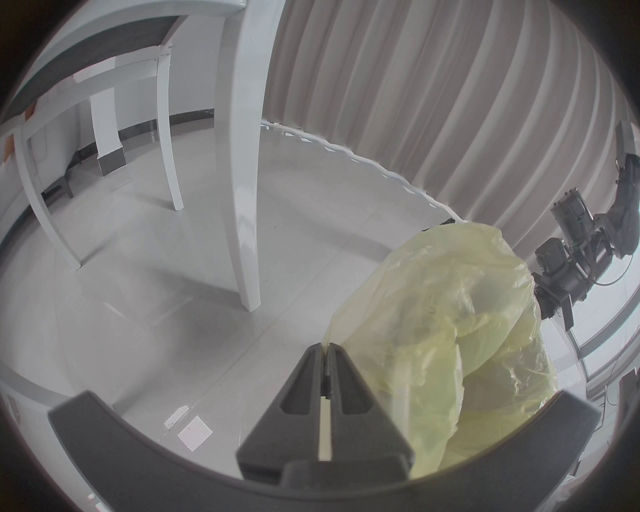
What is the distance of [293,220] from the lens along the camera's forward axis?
484 mm

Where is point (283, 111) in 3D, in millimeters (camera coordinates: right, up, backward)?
(-292, 1179, -1111)

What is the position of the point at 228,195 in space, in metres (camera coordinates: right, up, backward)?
(-0.075, 0.051, -0.127)

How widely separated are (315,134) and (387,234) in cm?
108.6

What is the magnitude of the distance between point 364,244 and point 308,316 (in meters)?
0.279

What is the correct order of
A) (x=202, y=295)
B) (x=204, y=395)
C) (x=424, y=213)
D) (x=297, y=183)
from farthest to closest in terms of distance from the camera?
(x=424, y=213) > (x=297, y=183) > (x=202, y=295) > (x=204, y=395)

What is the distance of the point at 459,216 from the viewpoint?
0.908 m

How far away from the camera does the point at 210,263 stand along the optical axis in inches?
12.96

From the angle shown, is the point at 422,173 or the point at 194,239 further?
the point at 422,173

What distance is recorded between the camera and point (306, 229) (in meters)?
0.473

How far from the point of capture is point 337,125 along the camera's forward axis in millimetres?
1011

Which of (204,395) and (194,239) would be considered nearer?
(204,395)

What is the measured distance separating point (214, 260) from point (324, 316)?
261 millimetres

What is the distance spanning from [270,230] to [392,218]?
0.481m

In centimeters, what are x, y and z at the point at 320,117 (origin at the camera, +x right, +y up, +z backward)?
(0.1, 104.4, -106.2)

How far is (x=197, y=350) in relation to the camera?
8.78 inches

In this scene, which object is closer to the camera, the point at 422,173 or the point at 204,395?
the point at 204,395

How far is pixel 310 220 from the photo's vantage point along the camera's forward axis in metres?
0.503

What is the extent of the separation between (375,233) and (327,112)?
1.090 metres

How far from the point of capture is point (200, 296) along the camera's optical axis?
28.0 cm

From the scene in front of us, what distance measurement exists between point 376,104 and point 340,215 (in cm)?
86.4

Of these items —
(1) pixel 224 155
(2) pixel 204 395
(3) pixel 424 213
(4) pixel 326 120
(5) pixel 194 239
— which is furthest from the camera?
(4) pixel 326 120

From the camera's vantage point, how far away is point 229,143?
9.6 centimetres
